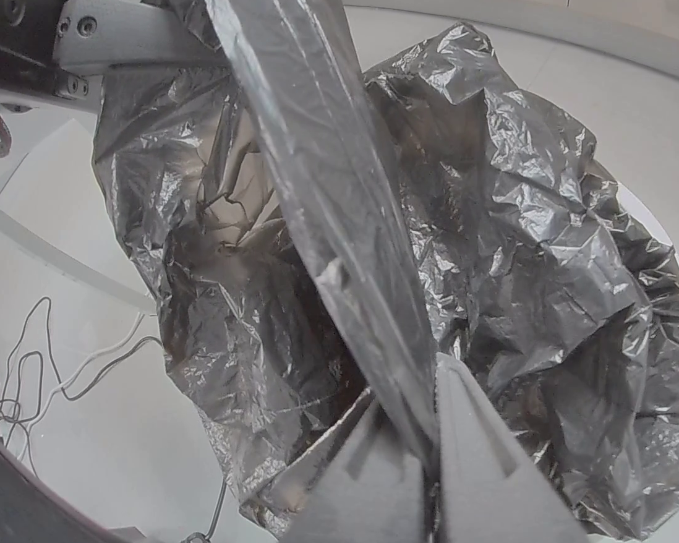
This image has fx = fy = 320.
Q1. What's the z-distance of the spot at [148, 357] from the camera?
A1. 0.546 meters

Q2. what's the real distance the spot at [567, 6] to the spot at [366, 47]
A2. 0.486 meters

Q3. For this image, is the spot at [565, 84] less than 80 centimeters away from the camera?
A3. Yes

